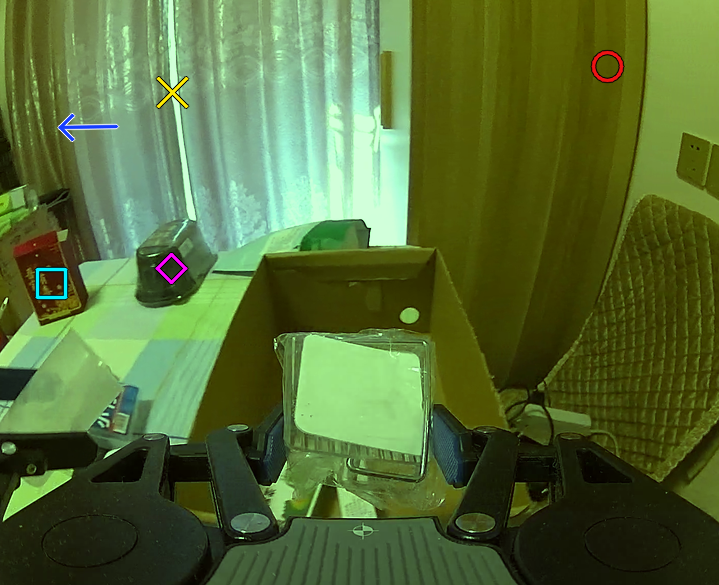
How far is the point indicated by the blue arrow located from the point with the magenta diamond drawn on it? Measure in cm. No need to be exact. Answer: 152
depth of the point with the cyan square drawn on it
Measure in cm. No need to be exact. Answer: 53
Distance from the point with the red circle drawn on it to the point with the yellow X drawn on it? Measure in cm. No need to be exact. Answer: 147
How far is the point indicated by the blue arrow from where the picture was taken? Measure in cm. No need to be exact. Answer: 130
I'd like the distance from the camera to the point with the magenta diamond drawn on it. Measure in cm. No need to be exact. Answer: 59
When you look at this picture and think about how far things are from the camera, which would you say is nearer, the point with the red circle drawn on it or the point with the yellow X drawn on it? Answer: point with the red circle drawn on it
